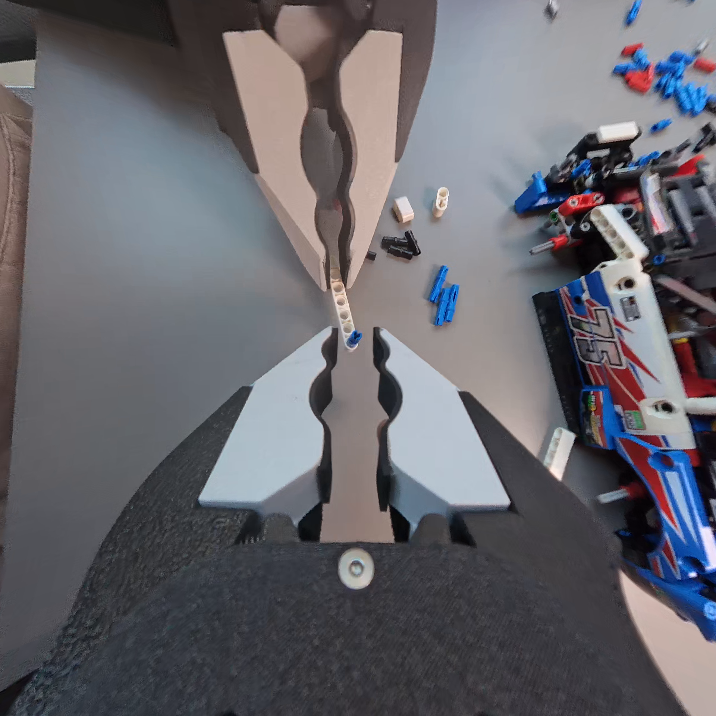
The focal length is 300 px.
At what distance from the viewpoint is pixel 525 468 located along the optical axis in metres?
0.071

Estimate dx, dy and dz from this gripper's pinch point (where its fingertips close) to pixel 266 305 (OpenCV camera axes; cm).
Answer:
(-5.5, -1.7, 2.8)

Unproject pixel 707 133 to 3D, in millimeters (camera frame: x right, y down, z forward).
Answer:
(255, -164, 220)

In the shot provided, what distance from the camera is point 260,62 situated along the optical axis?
0.106 m

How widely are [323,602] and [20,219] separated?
0.859 feet

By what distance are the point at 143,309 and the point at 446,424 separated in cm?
18.1

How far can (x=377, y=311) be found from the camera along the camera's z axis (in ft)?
0.614

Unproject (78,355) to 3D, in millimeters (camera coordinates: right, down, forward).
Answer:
(-156, -1, 168)

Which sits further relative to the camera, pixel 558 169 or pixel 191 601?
pixel 558 169

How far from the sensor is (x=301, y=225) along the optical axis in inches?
5.43

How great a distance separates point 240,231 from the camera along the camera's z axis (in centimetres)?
18.5

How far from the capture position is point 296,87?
0.112 m

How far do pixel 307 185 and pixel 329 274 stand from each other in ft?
0.143

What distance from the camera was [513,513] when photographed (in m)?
0.062

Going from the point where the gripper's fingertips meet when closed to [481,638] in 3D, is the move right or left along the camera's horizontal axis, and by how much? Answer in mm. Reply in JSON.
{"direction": "right", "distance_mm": 17}

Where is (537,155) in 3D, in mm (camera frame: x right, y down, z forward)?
(125, -141, 209)

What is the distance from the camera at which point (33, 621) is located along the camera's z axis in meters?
0.150

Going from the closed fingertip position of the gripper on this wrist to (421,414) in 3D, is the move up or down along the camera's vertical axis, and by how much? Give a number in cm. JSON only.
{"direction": "down", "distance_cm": 3.0}

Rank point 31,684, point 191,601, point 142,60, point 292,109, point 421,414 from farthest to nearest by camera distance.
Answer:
point 142,60, point 31,684, point 292,109, point 421,414, point 191,601

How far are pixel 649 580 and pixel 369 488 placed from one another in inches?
6.00

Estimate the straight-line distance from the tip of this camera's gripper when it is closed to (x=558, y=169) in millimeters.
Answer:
159

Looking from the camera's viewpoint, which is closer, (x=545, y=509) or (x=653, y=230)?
(x=545, y=509)

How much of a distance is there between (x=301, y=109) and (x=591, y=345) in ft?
0.623

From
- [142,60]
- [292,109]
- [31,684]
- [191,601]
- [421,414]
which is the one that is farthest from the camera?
[142,60]

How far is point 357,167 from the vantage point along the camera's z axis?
0.132m

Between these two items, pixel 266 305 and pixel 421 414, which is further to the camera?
pixel 266 305

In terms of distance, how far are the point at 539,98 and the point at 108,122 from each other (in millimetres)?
287
